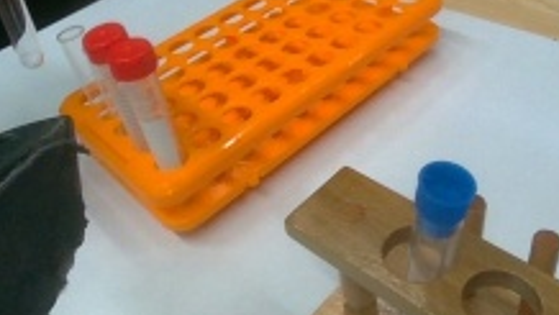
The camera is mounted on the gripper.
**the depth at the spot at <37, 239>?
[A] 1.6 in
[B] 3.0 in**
[B]

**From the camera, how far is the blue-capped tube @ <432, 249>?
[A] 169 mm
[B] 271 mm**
[A]

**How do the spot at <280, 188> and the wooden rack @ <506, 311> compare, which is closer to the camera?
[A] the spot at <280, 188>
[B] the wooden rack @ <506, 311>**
[B]

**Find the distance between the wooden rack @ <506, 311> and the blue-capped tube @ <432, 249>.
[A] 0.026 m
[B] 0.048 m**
[B]

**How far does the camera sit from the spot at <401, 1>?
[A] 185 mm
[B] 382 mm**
[B]

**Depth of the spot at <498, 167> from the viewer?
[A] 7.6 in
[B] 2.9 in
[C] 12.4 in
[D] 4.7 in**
[C]

